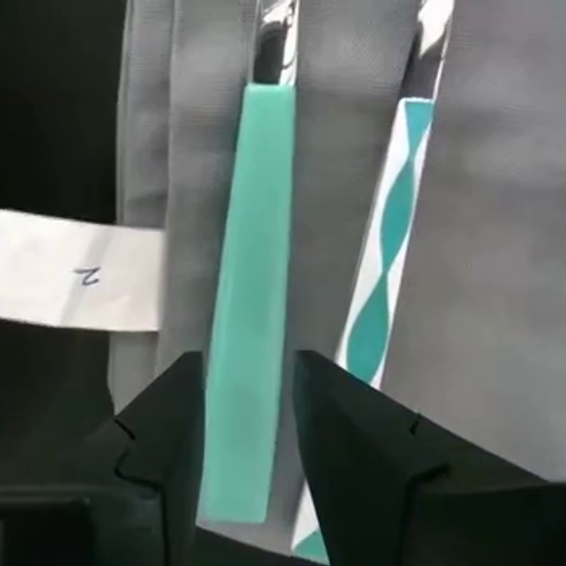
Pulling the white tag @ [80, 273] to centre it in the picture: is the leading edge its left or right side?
right

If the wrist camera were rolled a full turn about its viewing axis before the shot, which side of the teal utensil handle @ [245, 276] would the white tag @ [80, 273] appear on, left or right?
left

